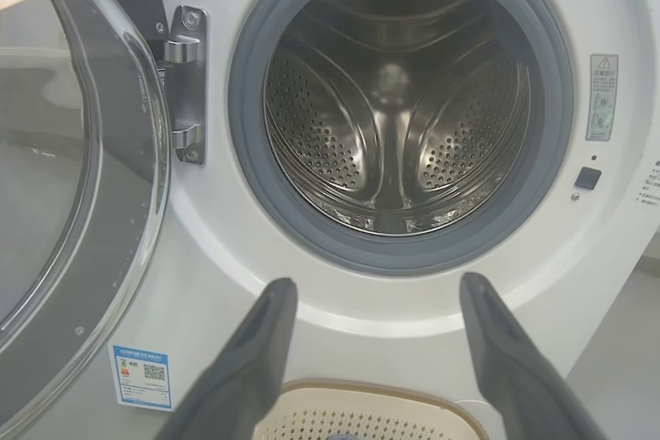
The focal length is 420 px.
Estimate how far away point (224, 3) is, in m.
0.339
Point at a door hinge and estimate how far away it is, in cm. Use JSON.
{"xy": [182, 65], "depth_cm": 33.8}
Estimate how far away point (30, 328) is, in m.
0.222
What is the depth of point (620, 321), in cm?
101.4
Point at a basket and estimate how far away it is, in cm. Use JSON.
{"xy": [391, 418], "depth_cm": 53.8}
